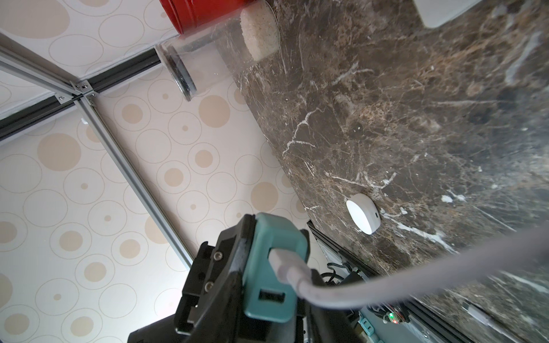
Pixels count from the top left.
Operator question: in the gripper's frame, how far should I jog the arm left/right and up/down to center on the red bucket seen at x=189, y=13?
10.3 cm to the left and 14.2 cm up
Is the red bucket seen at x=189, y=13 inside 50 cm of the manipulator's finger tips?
Yes
